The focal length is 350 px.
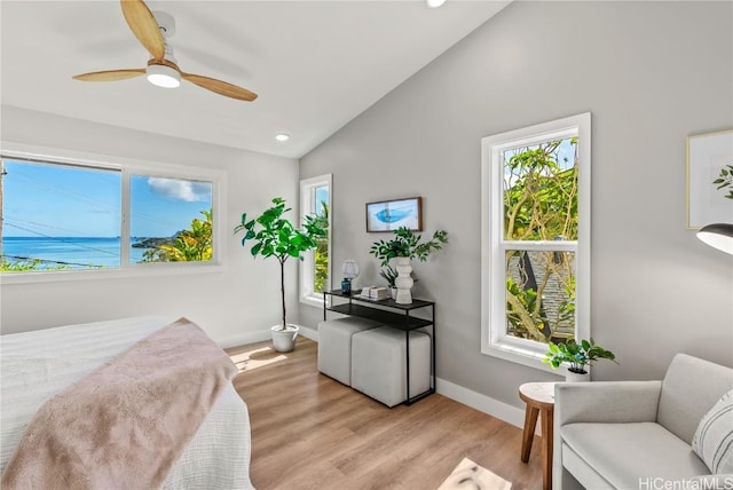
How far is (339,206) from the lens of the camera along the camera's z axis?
412cm

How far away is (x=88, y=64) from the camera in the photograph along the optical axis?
2.57 metres

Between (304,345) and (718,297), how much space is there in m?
3.75

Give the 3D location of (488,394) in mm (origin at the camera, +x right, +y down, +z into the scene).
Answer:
(939, 1151, 2691)

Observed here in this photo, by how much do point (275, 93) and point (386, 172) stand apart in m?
1.26

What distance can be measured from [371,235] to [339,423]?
1.84m

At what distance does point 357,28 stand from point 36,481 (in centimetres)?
292

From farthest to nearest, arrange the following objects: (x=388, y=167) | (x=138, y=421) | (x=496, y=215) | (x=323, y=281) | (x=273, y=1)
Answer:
(x=323, y=281), (x=388, y=167), (x=496, y=215), (x=273, y=1), (x=138, y=421)

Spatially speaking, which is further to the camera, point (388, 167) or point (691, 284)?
point (388, 167)

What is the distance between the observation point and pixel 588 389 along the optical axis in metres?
1.67

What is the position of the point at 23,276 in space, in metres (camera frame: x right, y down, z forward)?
(-2.95, 0.27, 3.01)

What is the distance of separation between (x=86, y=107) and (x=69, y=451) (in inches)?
118

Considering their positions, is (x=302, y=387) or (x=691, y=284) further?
(x=302, y=387)

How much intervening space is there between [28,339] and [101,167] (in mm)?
1799

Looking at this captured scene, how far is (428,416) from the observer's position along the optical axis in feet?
8.70

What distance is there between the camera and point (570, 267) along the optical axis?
2400 mm

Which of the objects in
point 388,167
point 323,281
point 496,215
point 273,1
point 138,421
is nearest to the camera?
point 138,421

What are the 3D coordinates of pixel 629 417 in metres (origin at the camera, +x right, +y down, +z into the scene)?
(1.25, 0.82, 1.67)

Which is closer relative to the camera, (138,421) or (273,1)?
(138,421)

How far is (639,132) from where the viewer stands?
1.99 m

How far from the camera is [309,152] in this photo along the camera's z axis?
4559mm

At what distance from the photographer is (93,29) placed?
7.44ft

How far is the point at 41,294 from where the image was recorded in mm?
3088
